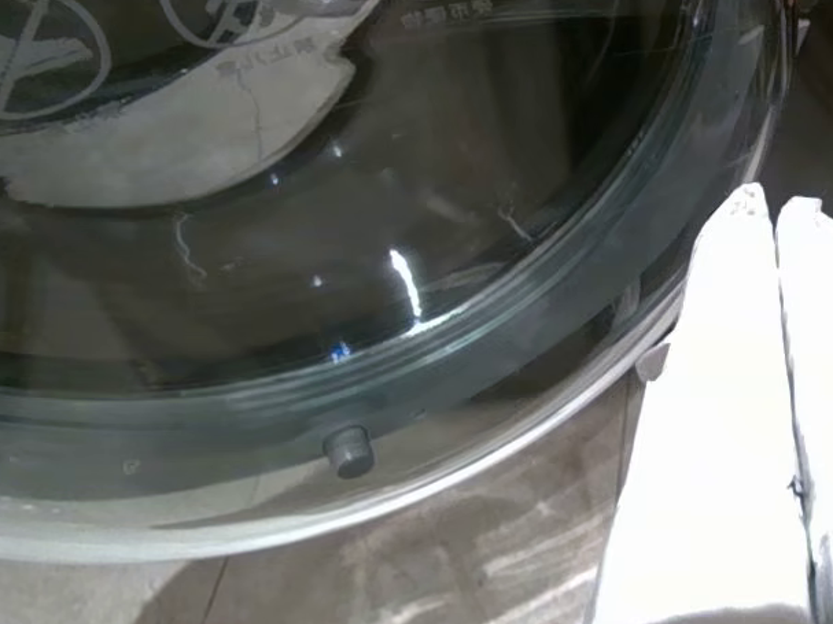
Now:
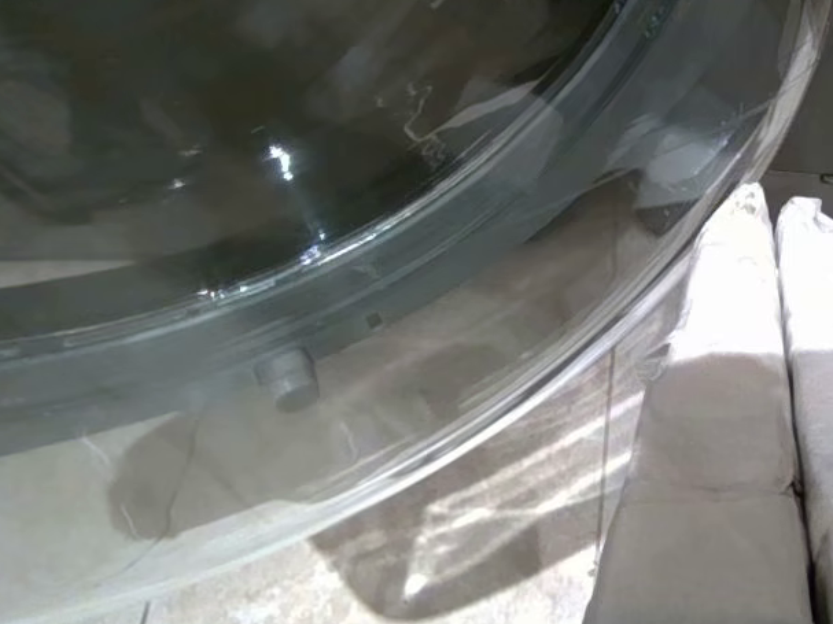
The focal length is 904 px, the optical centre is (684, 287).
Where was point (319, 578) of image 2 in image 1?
out of view
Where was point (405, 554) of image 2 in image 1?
out of view
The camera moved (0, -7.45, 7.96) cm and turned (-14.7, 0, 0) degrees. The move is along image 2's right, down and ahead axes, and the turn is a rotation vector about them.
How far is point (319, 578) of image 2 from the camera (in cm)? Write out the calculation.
In image 1: out of view, so can't triangulate
Estimated depth ~ 68.5 cm
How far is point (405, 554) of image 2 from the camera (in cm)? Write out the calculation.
In image 1: out of view, so can't triangulate
Estimated depth ~ 69.3 cm
